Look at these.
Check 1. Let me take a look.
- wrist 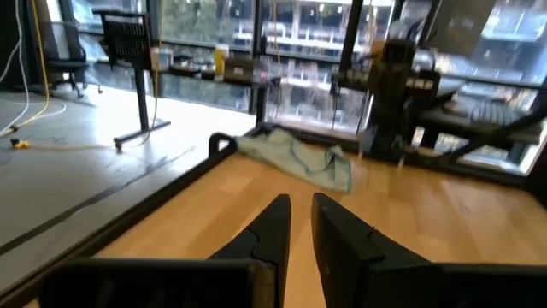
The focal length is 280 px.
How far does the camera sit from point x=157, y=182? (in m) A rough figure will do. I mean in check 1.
2.2
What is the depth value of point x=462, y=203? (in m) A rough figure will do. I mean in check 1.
0.6
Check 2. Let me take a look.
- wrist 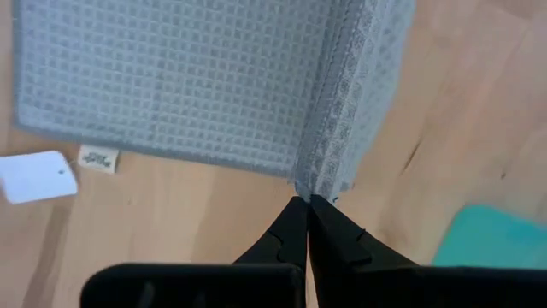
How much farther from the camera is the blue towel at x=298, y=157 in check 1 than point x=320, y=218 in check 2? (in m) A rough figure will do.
0.6
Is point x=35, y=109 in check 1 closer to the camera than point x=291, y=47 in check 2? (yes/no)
no
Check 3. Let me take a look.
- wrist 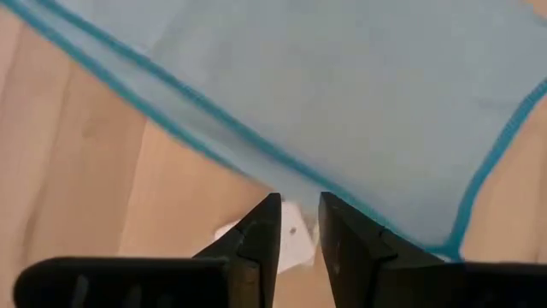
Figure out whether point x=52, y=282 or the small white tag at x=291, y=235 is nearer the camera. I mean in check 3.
point x=52, y=282
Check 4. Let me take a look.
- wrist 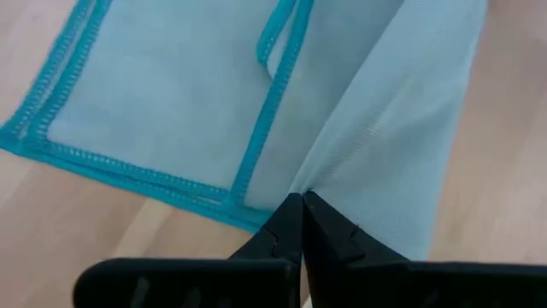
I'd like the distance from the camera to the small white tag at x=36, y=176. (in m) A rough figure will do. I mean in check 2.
0.2
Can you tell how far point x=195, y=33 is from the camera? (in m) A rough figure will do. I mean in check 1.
3.1
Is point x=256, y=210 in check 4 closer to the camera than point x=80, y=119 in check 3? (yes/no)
yes
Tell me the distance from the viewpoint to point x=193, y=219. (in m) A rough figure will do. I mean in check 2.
0.2
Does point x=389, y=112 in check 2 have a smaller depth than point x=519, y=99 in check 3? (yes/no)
no
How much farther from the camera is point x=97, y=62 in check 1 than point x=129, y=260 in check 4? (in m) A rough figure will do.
4.0
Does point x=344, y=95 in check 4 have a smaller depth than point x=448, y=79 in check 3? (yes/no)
yes
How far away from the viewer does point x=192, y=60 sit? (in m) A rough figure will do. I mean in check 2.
0.2
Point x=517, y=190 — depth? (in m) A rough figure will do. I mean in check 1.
0.7
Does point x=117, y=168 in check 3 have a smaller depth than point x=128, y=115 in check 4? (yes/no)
no
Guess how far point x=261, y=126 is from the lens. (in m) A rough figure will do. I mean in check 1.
0.8
